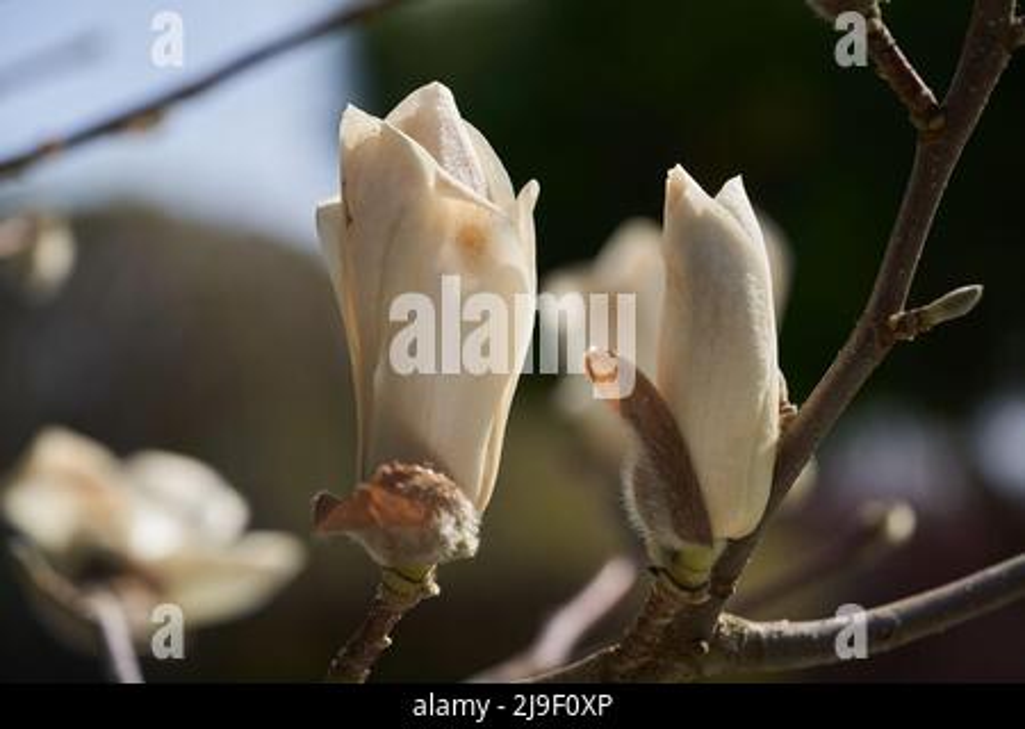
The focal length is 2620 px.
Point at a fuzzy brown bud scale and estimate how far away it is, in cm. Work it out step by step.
Pixel: (404, 515)
Edges: (315, 506), (477, 525)
Size in pixels = sqrt((477 - 315)^2 + (525 - 506)^2) = 163 px
Real size: about 2.4 cm
Depth = focal length * real size / size in pixels = 2620 * 2.4 / 163 = 38.6 cm
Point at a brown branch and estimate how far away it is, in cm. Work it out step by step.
Pixel: (839, 554)
Edges: (739, 611), (914, 513)
Size in pixels = sqrt((914 - 739)^2 + (611 - 513)^2) = 201 px
Real size: about 4.2 cm
Depth = focal length * real size / size in pixels = 2620 * 4.2 / 201 = 54.7 cm
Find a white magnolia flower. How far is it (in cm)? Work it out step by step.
Pixel: (408, 251)
Edges: (422, 87), (431, 557)
Size in pixels = sqrt((431 - 422)^2 + (557 - 87)^2) = 470 px
Real size: about 7.1 cm
Depth = focal length * real size / size in pixels = 2620 * 7.1 / 470 = 39.6 cm
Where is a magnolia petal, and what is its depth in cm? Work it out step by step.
Pixel: (718, 349)
Edges: (677, 167), (741, 536)
Size in pixels = sqrt((741 - 677)^2 + (536 - 167)^2) = 375 px
Real size: about 5.6 cm
Depth = focal length * real size / size in pixels = 2620 * 5.6 / 375 = 39.1 cm
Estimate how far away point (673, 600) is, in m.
0.40
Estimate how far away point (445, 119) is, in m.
0.40
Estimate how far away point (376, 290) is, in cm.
39.8
